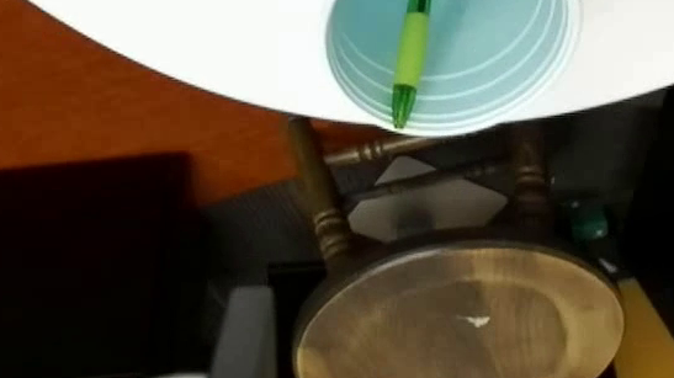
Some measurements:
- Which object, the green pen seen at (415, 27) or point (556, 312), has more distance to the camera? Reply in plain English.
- Between the green pen seen at (415, 27) and point (556, 312), the more distant from the lens is point (556, 312).
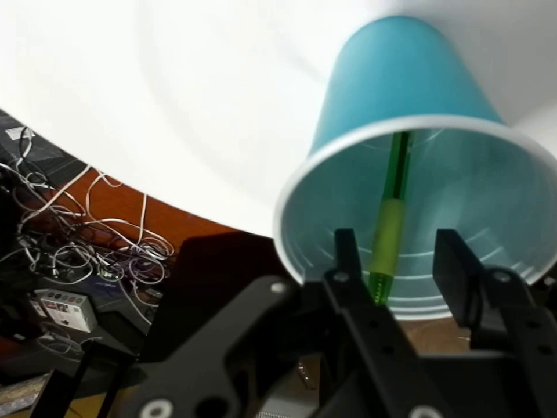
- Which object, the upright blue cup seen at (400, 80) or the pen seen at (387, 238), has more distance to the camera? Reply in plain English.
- Between the upright blue cup seen at (400, 80) and the pen seen at (387, 238), the more distant from the lens is the pen.
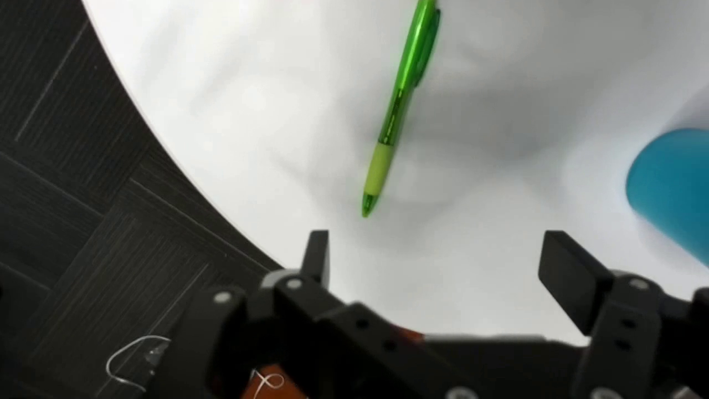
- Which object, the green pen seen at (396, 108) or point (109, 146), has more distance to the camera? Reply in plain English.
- Between the green pen seen at (396, 108) and point (109, 146), the more distant from the lens is point (109, 146).
